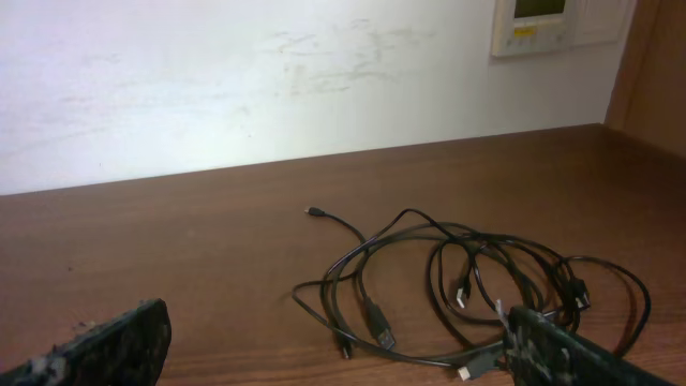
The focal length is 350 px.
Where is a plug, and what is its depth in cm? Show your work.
Pixel: (377, 323)
Opposite edges: (365, 300), (390, 348)
Apparent size = √((390 − 365)² + (348 − 300)²) = 54 px
Real size ≈ 4.7 cm
Depth = focal length × real size / apparent size = 350 × 4.7 / 54 = 30.5 cm
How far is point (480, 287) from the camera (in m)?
0.320
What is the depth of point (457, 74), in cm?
58.3
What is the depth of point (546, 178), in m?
0.487
